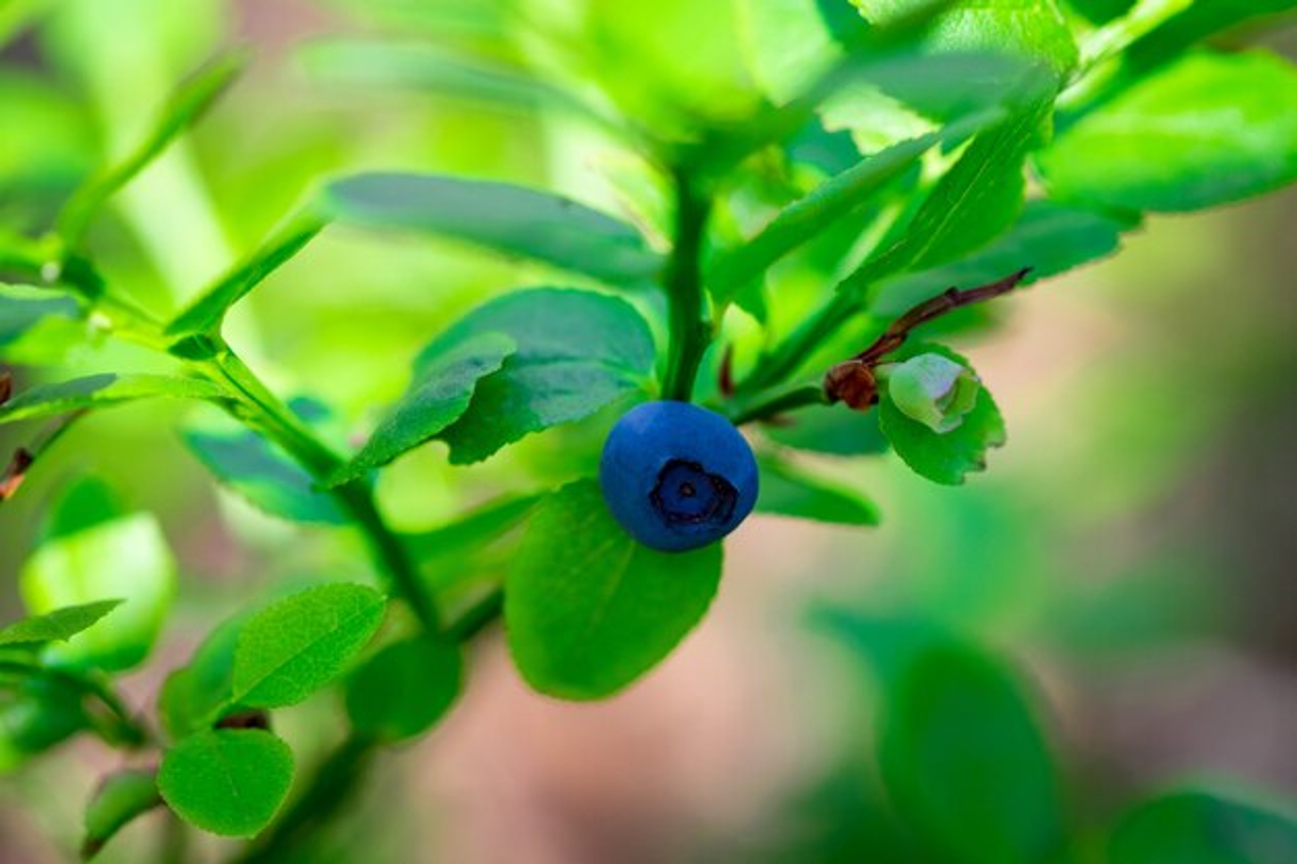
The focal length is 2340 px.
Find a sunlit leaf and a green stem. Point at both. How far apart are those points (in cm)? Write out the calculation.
Sunlit leaf: pixel (545, 365), depth ~ 12.1 cm
Green stem: pixel (322, 471), depth ~ 12.7 cm
Gap in the image plane ~ 1.4 cm
Depth gap = 12.7 - 12.1 = 0.6 cm
Straight-line distance = sqrt(gap in the image plane**2 + depth gap**2) = sqrt(1.4**2 + 0.6**2) = 1.5 cm
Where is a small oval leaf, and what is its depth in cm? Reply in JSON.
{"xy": [597, 597], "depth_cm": 12.4}
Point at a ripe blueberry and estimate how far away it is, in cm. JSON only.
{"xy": [678, 475], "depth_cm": 11.4}
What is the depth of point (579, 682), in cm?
12.5
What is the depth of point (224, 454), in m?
0.139
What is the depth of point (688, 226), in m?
0.108
